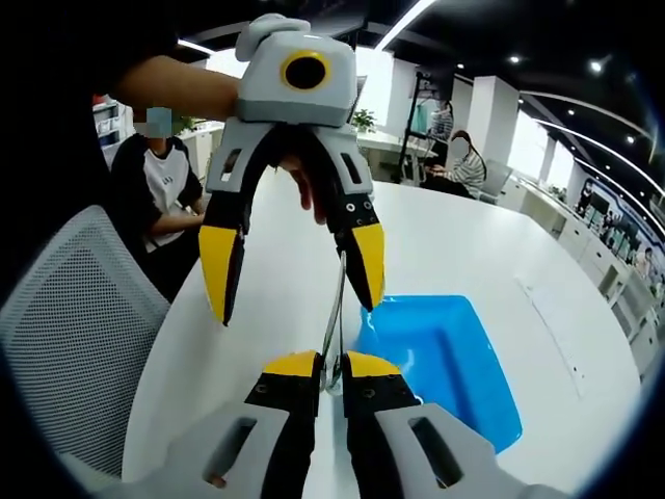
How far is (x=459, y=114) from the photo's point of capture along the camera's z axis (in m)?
3.120

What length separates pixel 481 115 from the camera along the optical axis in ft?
8.871

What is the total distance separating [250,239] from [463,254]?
39.4 centimetres

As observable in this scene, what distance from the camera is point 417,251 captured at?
1.205 ft

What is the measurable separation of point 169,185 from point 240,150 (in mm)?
743

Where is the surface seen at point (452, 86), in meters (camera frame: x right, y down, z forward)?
(0.893, -1.265, 1.115)

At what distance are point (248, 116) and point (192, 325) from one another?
214mm

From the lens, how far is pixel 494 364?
141mm

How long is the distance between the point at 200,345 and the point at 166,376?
53 millimetres

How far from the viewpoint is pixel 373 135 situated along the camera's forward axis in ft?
7.628

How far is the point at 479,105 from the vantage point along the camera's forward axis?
266.9 cm

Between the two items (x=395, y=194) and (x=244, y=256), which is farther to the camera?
(x=395, y=194)

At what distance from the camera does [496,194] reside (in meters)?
1.734

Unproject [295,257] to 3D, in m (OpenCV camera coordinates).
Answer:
(-0.057, 0.005, 0.318)

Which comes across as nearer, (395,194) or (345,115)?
(345,115)

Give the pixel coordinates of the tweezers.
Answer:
(336, 301)

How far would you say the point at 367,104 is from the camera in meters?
3.364

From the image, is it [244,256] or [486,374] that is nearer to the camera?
[486,374]
